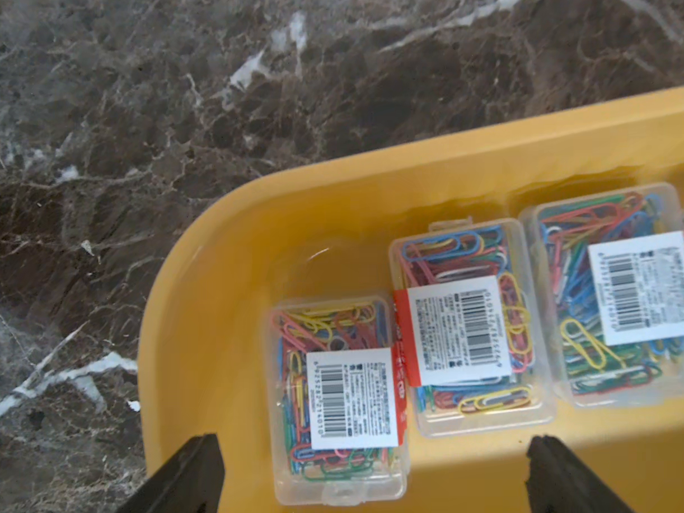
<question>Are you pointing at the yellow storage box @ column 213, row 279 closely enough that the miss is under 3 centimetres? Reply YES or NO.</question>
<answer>NO.</answer>
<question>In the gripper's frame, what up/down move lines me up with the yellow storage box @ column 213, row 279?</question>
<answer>Move 2.5 centimetres up.</answer>
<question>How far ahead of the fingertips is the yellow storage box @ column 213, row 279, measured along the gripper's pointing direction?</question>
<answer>Still 3.8 centimetres.</answer>
